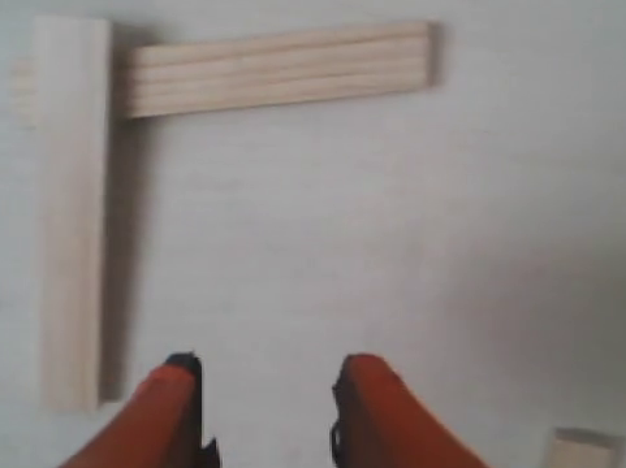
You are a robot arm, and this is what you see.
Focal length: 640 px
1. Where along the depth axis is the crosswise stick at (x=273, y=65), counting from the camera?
17 centimeters.
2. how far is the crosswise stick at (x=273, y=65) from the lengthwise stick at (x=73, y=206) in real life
6 centimeters.
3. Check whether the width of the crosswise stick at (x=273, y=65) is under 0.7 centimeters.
No.
